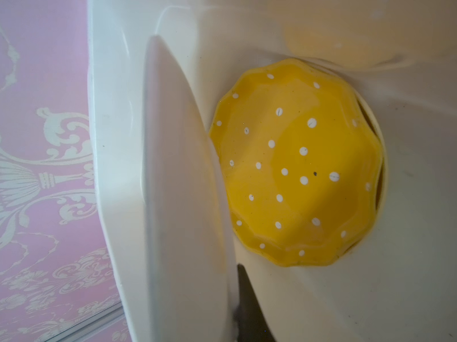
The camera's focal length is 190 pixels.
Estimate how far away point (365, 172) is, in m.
0.148
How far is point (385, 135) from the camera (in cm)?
15.8
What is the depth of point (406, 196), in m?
0.153
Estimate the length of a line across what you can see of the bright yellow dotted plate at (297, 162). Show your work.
True span ~ 17.5 cm
Opposite edges: (275, 63), (327, 264)
Apparent span = sqrt((327 - 275)**2 + (264 - 63)**2) = 208 px
